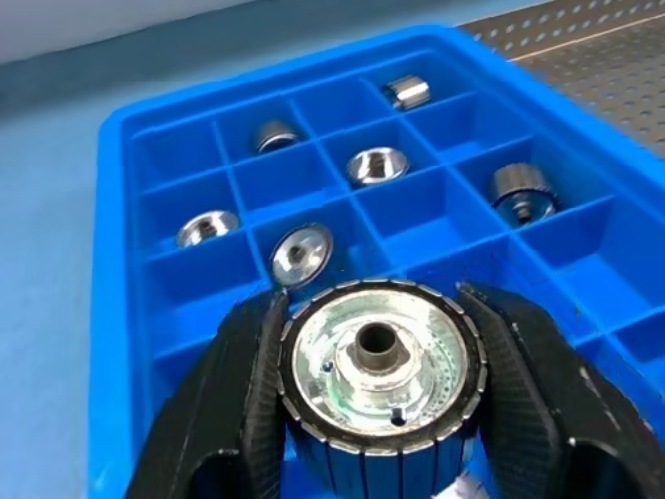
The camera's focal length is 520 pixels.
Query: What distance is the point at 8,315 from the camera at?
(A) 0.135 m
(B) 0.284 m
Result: (B) 0.284 m
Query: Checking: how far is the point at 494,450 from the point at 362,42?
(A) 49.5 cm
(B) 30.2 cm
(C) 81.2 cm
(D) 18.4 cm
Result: (B) 30.2 cm
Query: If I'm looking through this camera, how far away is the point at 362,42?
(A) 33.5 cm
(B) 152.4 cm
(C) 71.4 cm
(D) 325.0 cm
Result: (A) 33.5 cm
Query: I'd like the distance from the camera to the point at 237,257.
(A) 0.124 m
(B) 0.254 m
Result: (B) 0.254 m
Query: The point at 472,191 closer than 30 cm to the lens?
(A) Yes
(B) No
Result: (A) Yes
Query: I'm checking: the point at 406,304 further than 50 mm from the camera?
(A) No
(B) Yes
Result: (B) Yes
